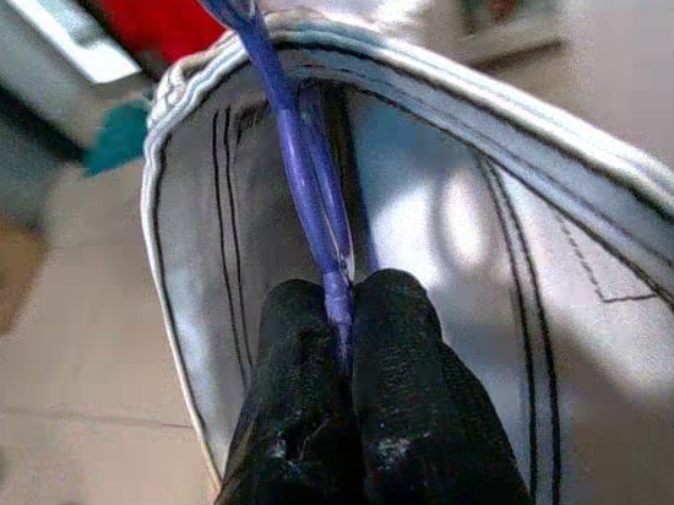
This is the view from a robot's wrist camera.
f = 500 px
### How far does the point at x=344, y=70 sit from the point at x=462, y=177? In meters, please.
About 0.045 meters apart.

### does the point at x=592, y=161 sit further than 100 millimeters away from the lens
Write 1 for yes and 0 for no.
0

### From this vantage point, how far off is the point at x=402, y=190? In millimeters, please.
Somewhere near 133 millimeters.

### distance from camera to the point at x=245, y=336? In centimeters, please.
Close to 14.5 centimeters.

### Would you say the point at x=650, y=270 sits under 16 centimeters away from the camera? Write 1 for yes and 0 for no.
1

